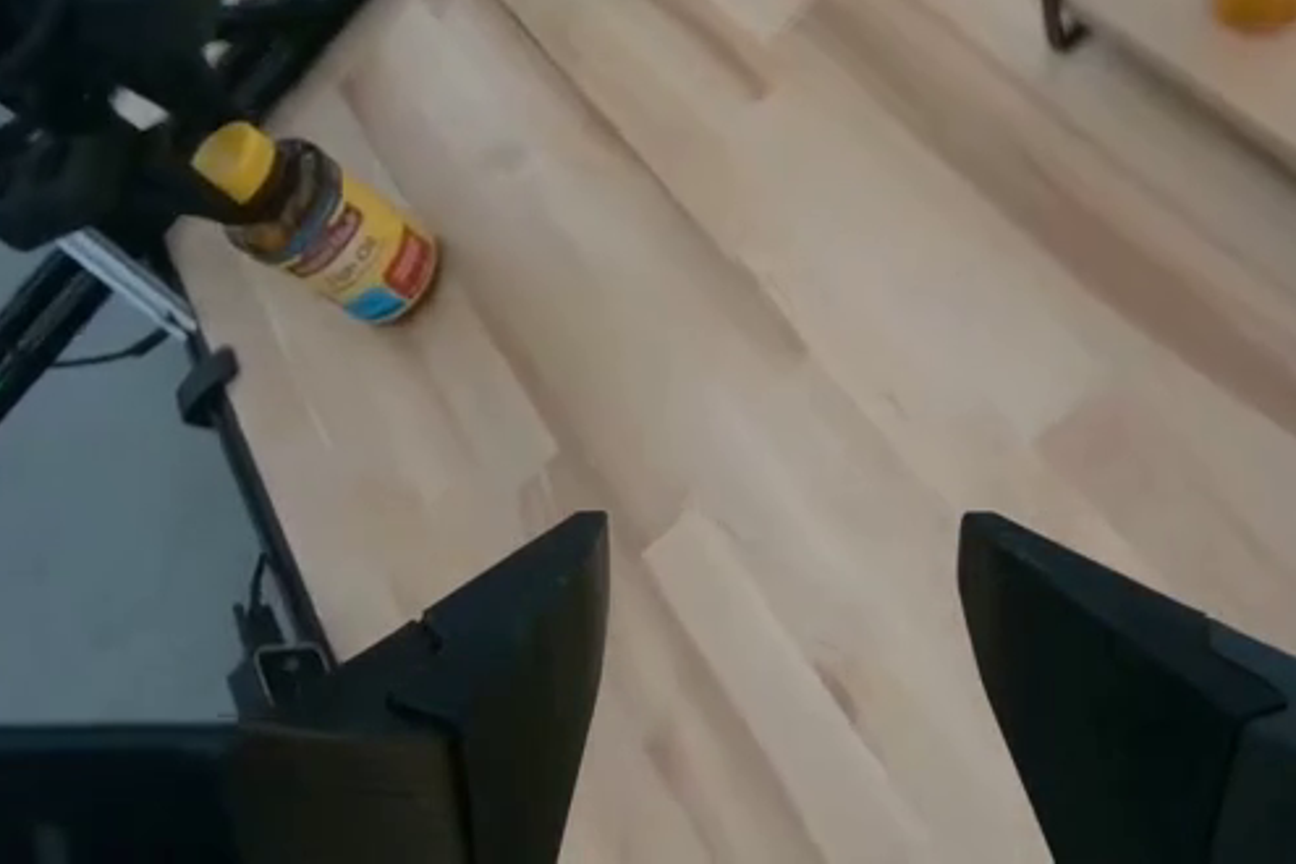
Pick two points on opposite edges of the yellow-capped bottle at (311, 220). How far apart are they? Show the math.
True size ≈ 6.4 cm
Endpoints: (280, 268), (342, 174)
Size in pixels = √((342 − 280)² + (268 − 174)²) = 113 px
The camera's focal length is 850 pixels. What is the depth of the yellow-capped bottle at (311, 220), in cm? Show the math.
Distance = focal length × true size ÷ size in pixels = 850 × 6.4 ÷ 113 = 48.1 cm
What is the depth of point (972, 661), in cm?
35.8
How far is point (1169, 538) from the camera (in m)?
0.338
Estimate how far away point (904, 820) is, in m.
0.353
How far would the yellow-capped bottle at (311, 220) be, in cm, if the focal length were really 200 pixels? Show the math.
Distance = focal length × true size ÷ size in pixels = 200 × 6.4 ÷ 113 = 11.3 cm
